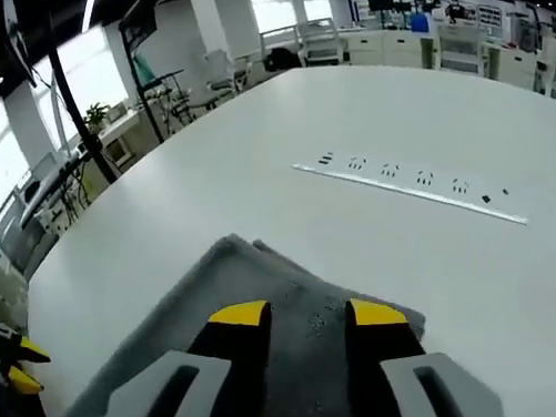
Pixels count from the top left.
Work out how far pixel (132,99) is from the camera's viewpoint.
That's 345.3 cm.
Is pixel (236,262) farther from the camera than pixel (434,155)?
No.
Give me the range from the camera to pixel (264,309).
It's 9.8 cm away.
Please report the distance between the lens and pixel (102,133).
Looks like 175.2 cm.
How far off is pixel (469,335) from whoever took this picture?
Roughly 10.3 cm from the viewpoint.
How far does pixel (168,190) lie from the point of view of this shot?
Around 36.6 cm.
